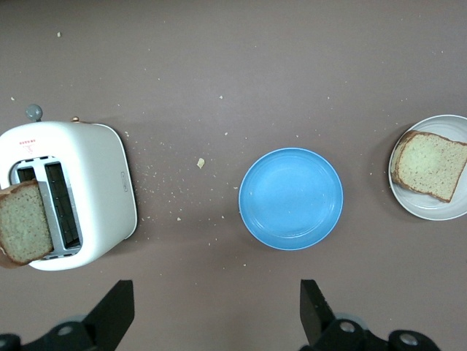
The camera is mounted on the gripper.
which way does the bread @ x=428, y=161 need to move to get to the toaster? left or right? Left.
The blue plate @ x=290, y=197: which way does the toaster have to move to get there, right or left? Right.
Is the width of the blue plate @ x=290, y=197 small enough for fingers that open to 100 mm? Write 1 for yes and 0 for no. 0
